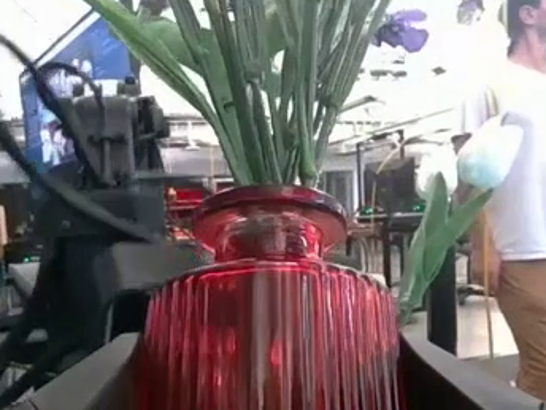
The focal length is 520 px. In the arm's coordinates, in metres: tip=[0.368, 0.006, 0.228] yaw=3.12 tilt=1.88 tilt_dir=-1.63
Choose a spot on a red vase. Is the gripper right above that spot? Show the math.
Red vase: pixel (270, 399)
Going straight down, the gripper lands at: (270, 358)
Gap right in the picture ≈ -0.002 m
Gap up in the picture ≈ -0.026 m
Picture right, in the arm's axes = (cos(yaw), sin(yaw)) = (cos(3.12), sin(3.12)) = (-1.000, 0.022)
Picture up, in the arm's axes = (-sin(yaw), cos(yaw)) = (-0.022, -1.000)
Move = gap right × picture right + gap up × picture up = -0.002 × (-1.000, 0.022) + (-0.026) × (-0.022, -1.000) = (0.003, 0.026) m
New position = tip + move = (0.368, 0.006) + (0.003, 0.026) = (0.371, 0.032) m
Length of the move = √(0.003² + 0.026²) = 0.026 m
Lined up (within 0.02 m)? 0.026 ≥ 0.02, so no
